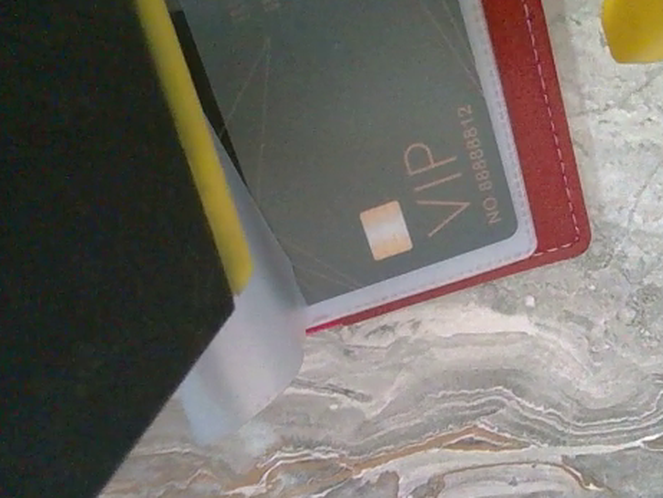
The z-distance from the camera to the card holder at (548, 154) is 117 millimeters.
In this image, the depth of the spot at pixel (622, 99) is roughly 120 millimeters.
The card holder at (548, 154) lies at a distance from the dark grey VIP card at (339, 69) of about 47 millimeters.
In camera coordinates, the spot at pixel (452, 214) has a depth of 117 millimeters.
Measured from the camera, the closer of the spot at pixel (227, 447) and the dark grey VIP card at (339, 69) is the dark grey VIP card at (339, 69).
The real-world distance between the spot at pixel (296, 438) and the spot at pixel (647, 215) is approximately 99 millimeters.
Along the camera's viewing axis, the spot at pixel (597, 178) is 125 millimeters out.
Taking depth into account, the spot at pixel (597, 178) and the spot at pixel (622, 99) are 17 millimeters apart.
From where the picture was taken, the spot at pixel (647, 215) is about 127 millimeters away.
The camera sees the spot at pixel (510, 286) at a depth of 131 millimeters.
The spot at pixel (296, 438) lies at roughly 141 millimeters from the camera.
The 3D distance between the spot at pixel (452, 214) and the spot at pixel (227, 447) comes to 80 millimeters.
